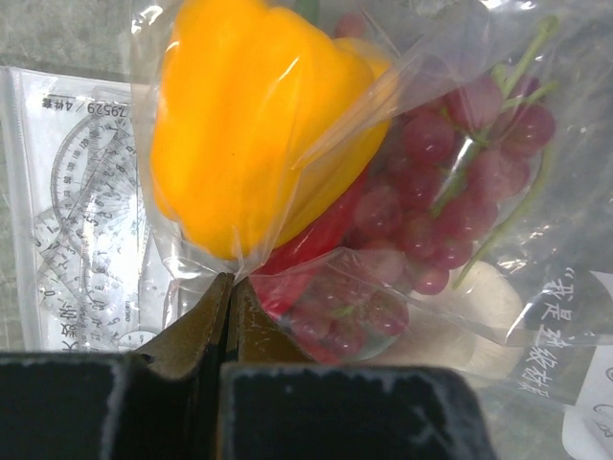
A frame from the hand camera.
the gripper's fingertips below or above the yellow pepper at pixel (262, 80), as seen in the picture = below
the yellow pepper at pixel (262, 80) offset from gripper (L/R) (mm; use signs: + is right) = 9
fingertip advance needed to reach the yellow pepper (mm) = 29
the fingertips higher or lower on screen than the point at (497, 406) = higher
